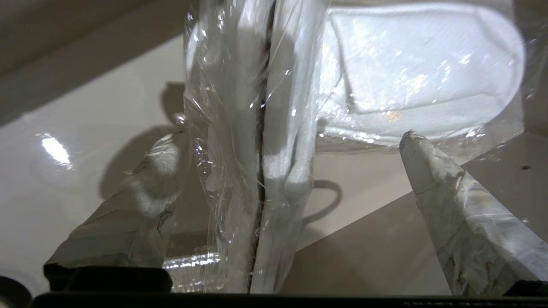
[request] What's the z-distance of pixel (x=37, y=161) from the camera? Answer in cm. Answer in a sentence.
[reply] Relative to the camera, pixel (x=37, y=161) sits at a depth of 21.5 cm.
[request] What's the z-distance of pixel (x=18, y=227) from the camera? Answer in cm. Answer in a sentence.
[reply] Relative to the camera, pixel (x=18, y=227) sits at a depth of 23.1 cm.
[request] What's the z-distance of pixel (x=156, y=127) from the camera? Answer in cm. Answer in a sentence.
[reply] Relative to the camera, pixel (x=156, y=127) sits at a depth of 22.4 cm.
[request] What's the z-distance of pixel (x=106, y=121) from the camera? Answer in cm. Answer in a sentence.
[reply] Relative to the camera, pixel (x=106, y=121) sits at a depth of 21.5 cm.
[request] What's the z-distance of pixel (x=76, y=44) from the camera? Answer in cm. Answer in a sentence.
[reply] Relative to the camera, pixel (x=76, y=44) sits at a depth of 19.3 cm.
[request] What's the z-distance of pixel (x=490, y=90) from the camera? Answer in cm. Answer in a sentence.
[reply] Relative to the camera, pixel (x=490, y=90) sits at a depth of 21.6 cm.
